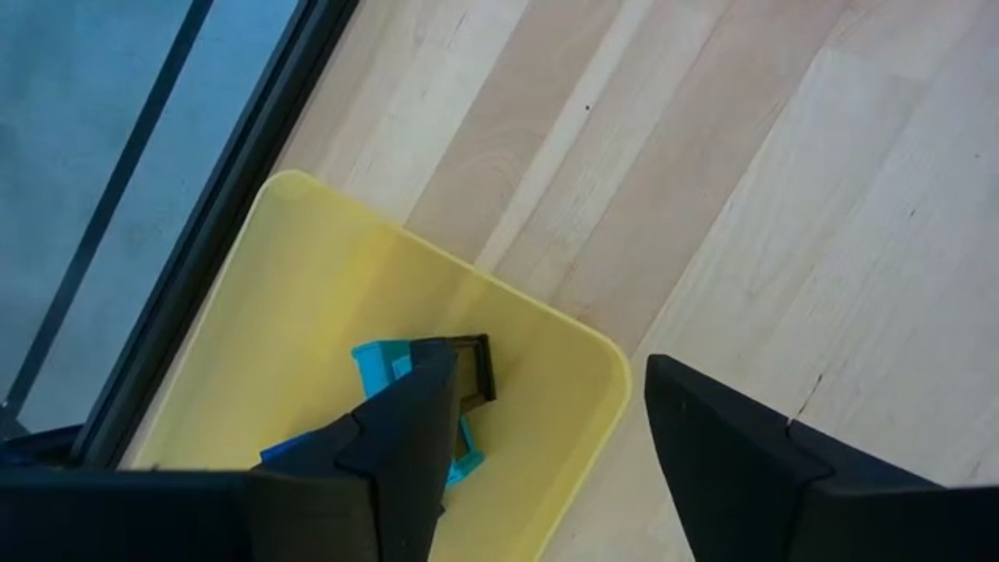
The yellow tray at (334,281) lies to the gripper's left.
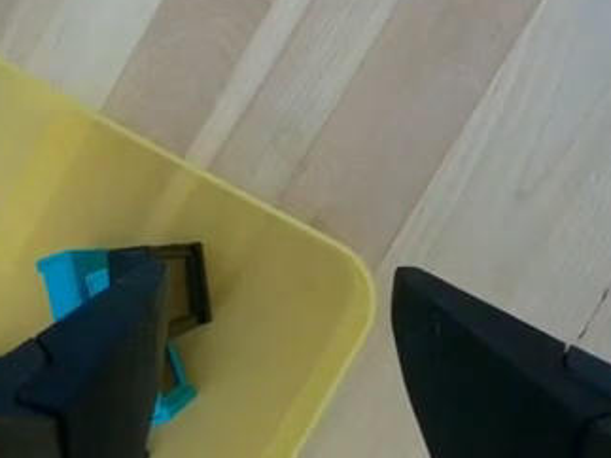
The yellow tray at (16,178) lies to the gripper's left.
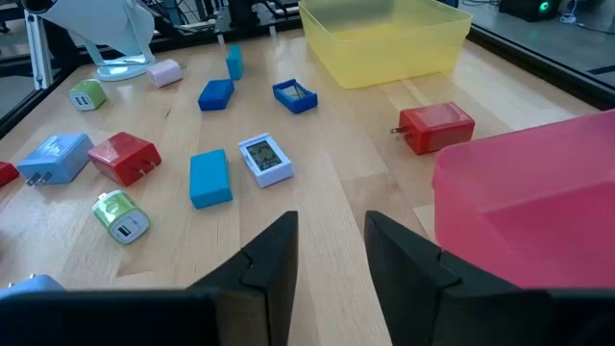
The red plug adapter at (125,157) lies to the gripper's left.
